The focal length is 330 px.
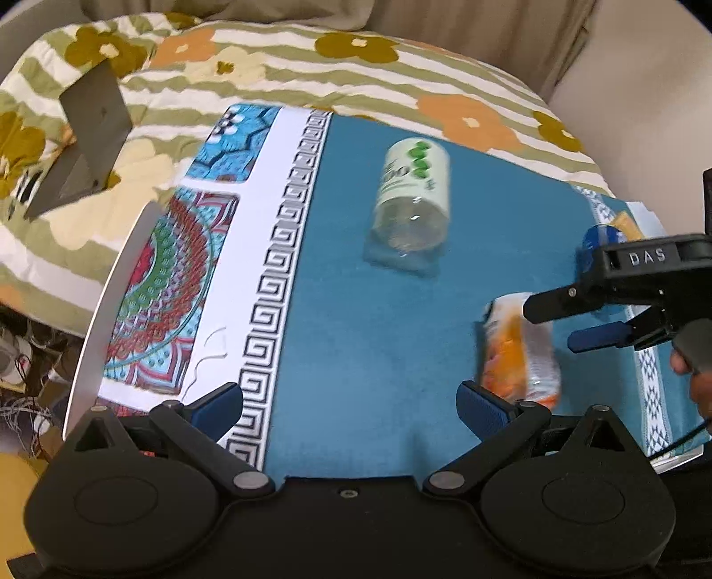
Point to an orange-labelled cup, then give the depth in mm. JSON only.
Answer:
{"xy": [518, 348], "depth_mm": 206}

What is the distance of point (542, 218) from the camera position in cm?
34.4

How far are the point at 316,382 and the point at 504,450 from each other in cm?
16.7

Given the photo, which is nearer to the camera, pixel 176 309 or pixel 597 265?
pixel 597 265

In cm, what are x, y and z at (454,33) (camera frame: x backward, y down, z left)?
(-97.6, -115.8, -43.8)

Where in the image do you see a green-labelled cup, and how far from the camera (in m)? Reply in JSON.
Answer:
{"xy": [411, 200], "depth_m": 0.232}

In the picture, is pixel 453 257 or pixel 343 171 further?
pixel 343 171

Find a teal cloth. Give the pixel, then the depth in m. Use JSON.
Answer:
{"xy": [356, 356], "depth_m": 0.238}

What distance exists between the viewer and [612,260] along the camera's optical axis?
0.12 m

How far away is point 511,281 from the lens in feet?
0.96

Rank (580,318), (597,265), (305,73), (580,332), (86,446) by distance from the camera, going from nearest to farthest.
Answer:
1. (86,446)
2. (597,265)
3. (580,332)
4. (580,318)
5. (305,73)

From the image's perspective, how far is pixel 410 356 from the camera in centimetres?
24.5

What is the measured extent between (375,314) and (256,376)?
0.10 m

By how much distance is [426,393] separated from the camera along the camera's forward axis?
235mm

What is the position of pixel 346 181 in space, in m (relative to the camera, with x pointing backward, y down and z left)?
(-0.309, -0.126, 0.002)

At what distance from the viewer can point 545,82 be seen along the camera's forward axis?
101.0 cm

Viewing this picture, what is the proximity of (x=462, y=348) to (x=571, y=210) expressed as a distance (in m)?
0.29

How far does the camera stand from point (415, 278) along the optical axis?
0.27 metres

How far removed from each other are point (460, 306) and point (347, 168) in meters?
0.18

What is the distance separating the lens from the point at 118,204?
18.46 inches
